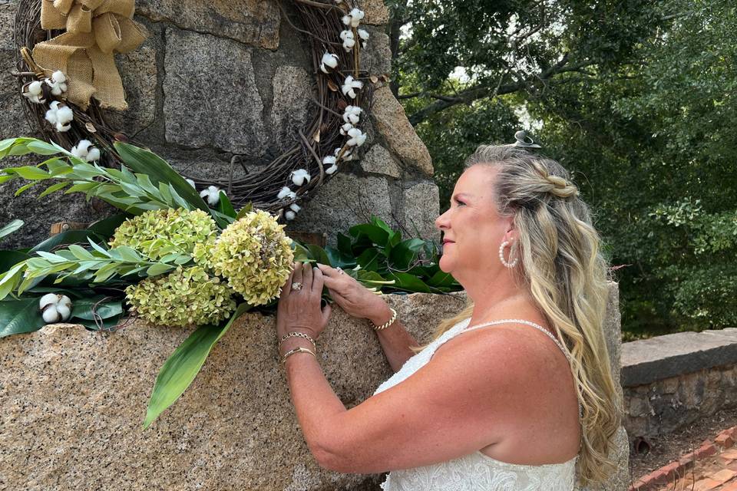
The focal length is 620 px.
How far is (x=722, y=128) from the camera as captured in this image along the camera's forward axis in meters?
5.67

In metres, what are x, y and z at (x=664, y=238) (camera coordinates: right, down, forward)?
(3.15, -0.08, 6.59)

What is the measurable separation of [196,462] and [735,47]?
5027mm

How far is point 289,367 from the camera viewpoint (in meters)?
1.51

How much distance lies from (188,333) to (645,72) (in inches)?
216

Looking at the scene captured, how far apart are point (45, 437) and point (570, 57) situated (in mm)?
6380

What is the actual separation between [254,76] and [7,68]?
78cm

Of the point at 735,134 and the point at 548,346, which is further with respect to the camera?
the point at 735,134

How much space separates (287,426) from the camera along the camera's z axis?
1.58 meters

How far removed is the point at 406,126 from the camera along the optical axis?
8.79 ft

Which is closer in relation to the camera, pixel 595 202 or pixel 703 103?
pixel 703 103

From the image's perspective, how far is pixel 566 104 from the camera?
7.03 meters

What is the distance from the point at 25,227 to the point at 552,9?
19.1ft

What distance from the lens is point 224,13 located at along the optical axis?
213 centimetres

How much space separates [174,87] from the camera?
203 cm

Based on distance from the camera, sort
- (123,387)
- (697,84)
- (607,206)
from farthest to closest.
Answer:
1. (607,206)
2. (697,84)
3. (123,387)

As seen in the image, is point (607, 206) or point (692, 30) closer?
point (692, 30)

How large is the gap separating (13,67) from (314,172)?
3.06ft

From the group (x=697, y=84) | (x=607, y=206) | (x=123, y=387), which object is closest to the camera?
(x=123, y=387)

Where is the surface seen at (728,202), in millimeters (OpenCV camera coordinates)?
(4032, -486, 6938)

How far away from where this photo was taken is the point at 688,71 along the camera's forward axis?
5348mm

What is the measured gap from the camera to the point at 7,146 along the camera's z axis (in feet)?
4.24

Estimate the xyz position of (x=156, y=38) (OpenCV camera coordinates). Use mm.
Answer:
(-685, -668, 1997)
